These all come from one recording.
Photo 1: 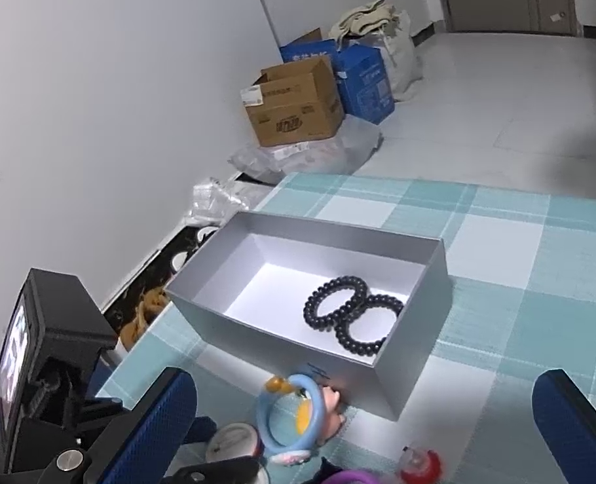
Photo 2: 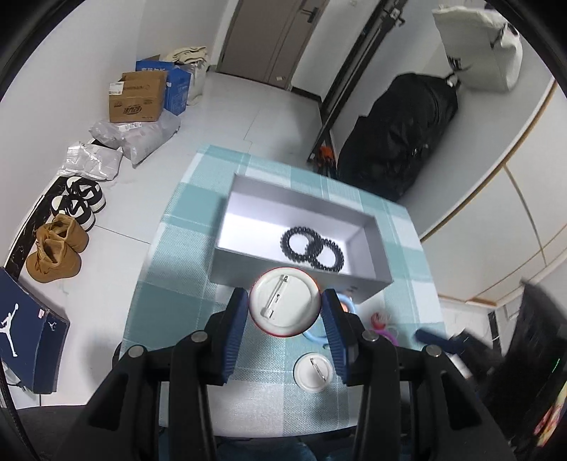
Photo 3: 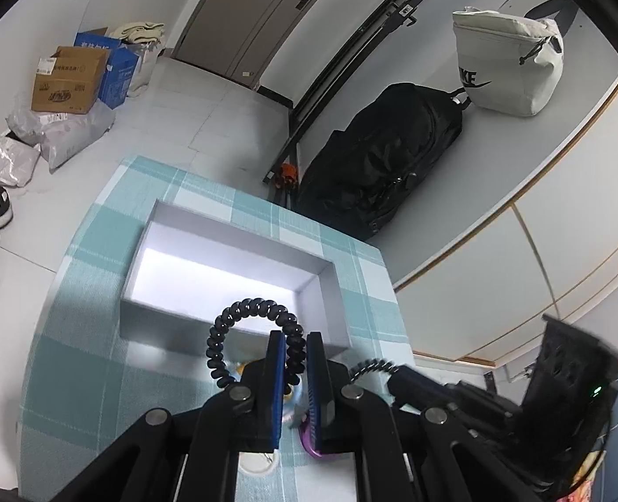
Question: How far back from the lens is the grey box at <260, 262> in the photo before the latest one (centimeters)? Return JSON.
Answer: {"result_cm": 17.2}

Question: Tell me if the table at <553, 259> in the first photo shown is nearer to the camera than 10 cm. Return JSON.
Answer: {"result": false}

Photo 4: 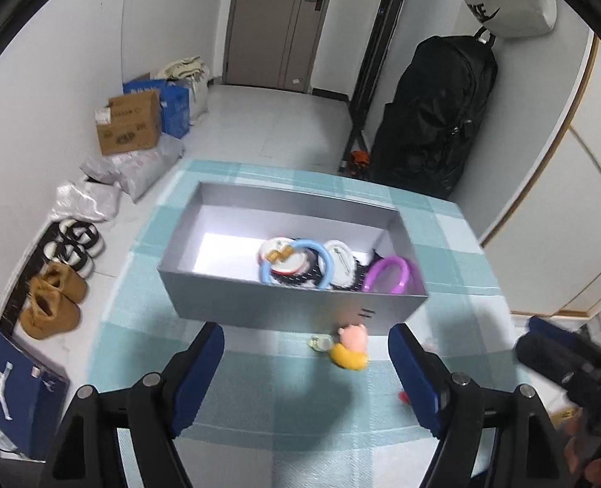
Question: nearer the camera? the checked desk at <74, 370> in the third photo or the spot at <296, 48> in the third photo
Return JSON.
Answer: {"result": "checked desk at <74, 370> in the third photo"}

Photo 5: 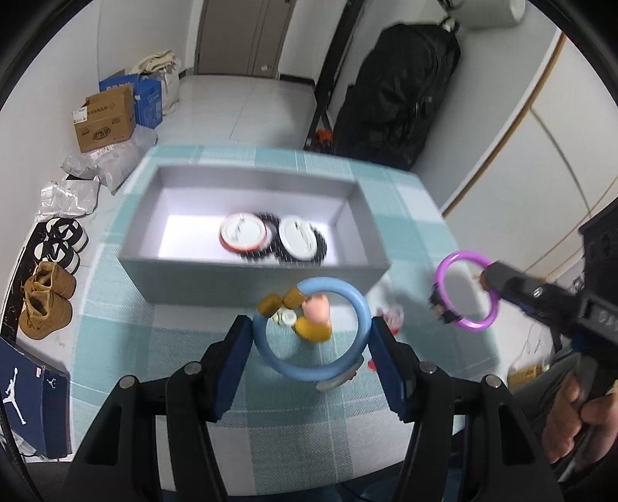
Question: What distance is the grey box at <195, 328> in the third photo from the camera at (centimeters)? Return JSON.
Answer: {"result_cm": 15.7}

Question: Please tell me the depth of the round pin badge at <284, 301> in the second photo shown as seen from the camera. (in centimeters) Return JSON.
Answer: {"result_cm": 11.9}

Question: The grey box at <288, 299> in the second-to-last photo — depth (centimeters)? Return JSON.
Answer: {"result_cm": 15.5}

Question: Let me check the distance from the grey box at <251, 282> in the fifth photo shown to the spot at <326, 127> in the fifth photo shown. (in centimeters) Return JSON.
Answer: {"result_cm": 132.6}

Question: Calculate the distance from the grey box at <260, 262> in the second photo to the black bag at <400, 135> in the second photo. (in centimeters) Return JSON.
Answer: {"result_cm": 47.7}

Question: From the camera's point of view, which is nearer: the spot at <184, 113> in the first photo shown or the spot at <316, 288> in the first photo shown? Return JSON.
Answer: {"result": "spot at <316, 288> in the first photo shown"}

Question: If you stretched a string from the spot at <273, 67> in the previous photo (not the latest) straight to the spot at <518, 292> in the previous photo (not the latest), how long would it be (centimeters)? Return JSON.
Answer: {"result_cm": 245.5}

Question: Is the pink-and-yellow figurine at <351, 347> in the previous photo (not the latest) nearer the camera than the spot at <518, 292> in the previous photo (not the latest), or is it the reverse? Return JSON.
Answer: {"result": "pink-and-yellow figurine at <351, 347> in the previous photo (not the latest)"}

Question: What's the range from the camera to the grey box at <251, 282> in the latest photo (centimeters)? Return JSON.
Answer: {"result_cm": 14.8}

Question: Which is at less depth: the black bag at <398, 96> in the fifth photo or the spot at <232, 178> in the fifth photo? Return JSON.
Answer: {"result": "spot at <232, 178> in the fifth photo"}

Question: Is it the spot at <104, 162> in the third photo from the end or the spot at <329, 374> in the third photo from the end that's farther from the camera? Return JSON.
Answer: {"result": "spot at <104, 162> in the third photo from the end"}

